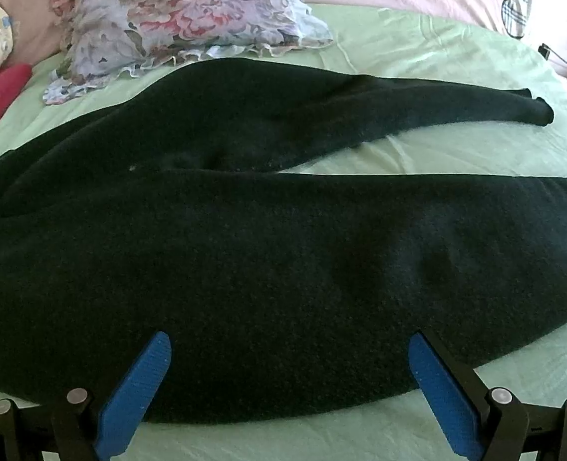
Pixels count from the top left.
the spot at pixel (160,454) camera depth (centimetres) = 10.9
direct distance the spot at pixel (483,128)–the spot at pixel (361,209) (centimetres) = 21.2
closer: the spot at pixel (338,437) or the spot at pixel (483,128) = spot at pixel (338,437)
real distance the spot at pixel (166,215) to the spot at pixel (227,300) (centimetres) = 6.8
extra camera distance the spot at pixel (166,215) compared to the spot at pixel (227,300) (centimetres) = 3.0
